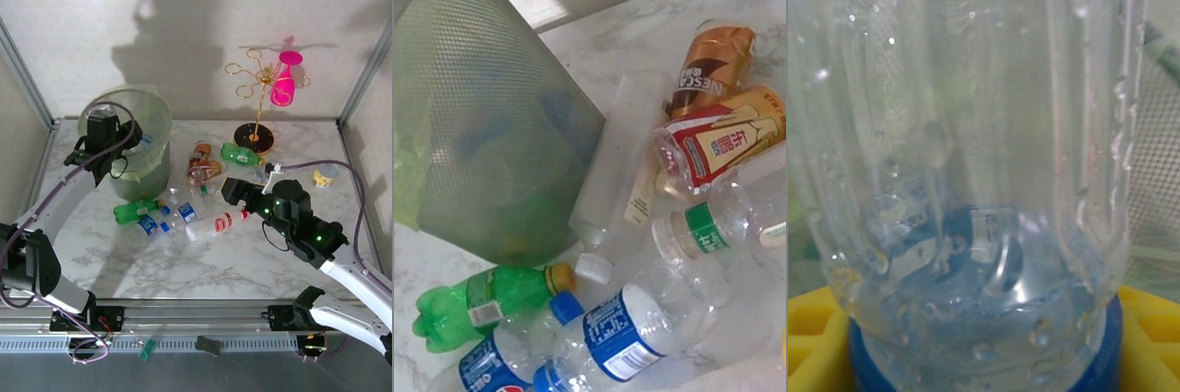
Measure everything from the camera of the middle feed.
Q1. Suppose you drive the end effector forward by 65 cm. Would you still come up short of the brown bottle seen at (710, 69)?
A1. No.

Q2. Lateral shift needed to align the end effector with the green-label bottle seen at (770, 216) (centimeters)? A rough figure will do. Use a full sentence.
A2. The horizontal offset in the image from the tool tip to the green-label bottle seen at (770, 216) is 14 cm right.

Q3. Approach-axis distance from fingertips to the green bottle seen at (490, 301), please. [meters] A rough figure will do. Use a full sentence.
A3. Counting only the direction the gripper points, the green bottle seen at (490, 301) is ahead of the jaw tips by 0.26 m.

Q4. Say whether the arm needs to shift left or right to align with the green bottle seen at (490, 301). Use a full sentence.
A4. To reach the green bottle seen at (490, 301), the hand has to go left.

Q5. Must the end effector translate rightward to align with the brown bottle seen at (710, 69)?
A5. Yes.

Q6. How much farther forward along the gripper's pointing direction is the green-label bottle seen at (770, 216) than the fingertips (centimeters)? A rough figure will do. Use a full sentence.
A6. The approach depth from the fingertips to the green-label bottle seen at (770, 216) is about 20 cm.

